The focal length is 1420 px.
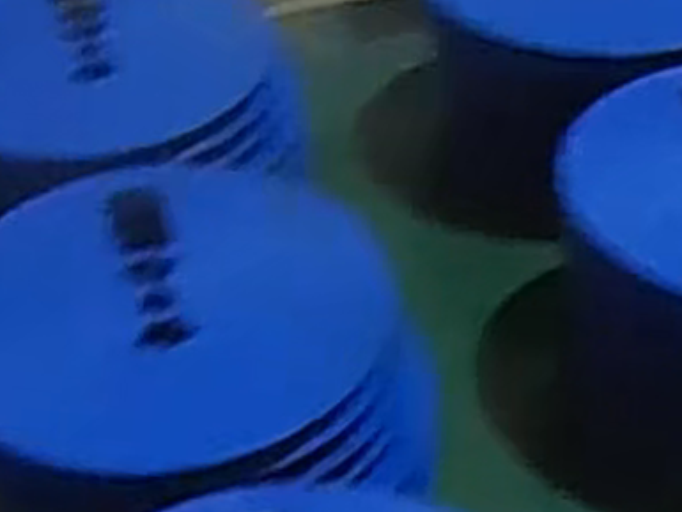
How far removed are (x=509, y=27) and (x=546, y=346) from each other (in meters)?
0.17

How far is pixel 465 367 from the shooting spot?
641 mm

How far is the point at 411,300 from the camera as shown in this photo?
684 millimetres

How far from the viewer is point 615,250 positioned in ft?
1.84

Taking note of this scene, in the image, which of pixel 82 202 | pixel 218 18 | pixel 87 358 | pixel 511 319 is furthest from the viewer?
pixel 218 18

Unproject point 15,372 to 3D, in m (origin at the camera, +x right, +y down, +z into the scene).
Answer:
(-0.115, 0.041, 0.493)

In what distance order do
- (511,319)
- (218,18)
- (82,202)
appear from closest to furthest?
1. (82,202)
2. (511,319)
3. (218,18)

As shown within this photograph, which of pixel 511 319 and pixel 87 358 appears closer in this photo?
pixel 87 358

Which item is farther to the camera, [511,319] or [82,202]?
[511,319]

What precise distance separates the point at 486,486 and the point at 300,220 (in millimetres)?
133

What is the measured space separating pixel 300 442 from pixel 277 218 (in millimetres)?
116

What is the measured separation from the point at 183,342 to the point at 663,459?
192 mm

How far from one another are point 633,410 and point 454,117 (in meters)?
0.23

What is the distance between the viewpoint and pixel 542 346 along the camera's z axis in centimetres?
64.8

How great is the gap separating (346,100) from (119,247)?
0.28 meters

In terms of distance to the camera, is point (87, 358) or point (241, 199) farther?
point (241, 199)

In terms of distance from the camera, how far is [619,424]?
565 mm

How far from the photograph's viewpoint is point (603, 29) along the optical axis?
724 mm

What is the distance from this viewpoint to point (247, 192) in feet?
1.95

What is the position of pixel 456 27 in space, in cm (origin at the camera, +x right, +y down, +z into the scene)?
(5.7, -11.5, 73.0)

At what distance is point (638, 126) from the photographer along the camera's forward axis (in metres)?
0.61

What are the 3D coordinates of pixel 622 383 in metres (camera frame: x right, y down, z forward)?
(0.109, 0.050, 0.562)

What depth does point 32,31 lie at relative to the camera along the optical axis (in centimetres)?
70.7
